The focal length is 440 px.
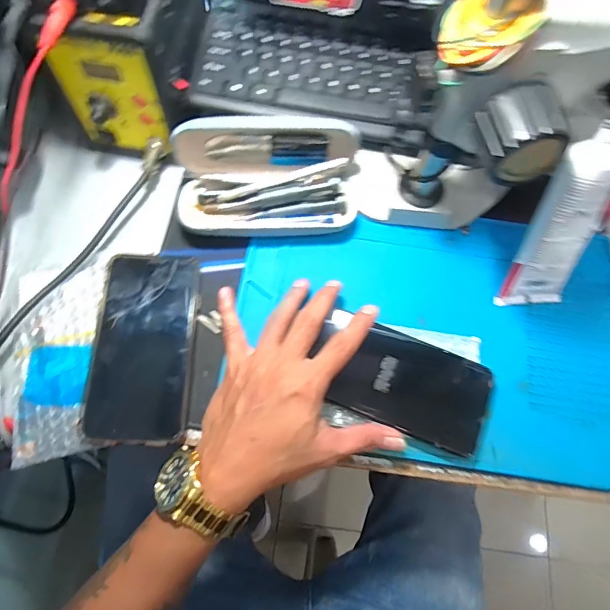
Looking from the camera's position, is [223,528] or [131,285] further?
[131,285]

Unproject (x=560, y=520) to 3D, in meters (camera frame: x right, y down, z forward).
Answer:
(0.556, 0.468, 0.947)

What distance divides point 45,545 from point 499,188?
64.8 centimetres

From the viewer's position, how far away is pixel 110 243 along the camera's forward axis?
39.8 cm

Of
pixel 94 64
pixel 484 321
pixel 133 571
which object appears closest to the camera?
pixel 133 571

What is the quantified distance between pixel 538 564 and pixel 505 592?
112mm

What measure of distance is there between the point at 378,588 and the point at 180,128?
1.593ft

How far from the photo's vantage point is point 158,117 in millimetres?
390

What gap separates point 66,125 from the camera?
17.89 inches

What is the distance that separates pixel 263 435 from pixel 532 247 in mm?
252

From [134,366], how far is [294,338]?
13.0 cm

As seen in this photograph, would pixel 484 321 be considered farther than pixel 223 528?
Yes

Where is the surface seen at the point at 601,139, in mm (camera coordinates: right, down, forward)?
(200, -112, 294)

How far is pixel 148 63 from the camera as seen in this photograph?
13.10 inches

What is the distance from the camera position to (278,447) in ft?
0.996

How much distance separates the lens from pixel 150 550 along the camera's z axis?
0.961 feet

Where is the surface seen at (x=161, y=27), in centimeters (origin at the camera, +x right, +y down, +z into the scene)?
(-11.1, -21.5, 33.8)

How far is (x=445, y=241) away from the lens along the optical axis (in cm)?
41.3

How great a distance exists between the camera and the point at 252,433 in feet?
1.001

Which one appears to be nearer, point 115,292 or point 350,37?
point 115,292

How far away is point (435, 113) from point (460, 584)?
45.4 cm

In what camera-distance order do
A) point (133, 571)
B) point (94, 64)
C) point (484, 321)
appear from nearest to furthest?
point (133, 571)
point (94, 64)
point (484, 321)

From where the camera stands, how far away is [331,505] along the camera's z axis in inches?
38.31
